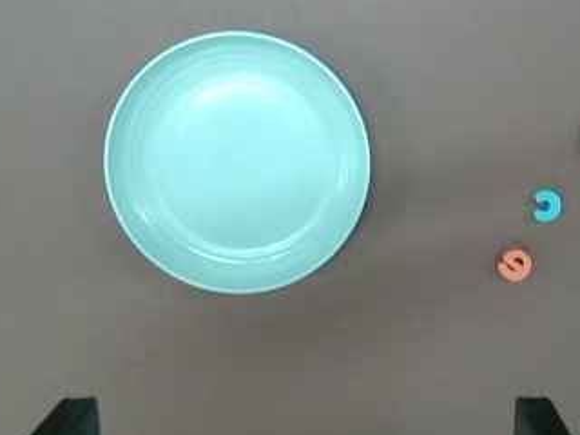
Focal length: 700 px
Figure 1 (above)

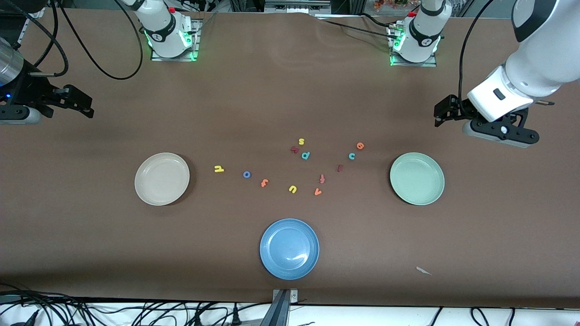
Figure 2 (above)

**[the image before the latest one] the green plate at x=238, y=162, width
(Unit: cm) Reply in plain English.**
That'd be about 19.7 centimeters.

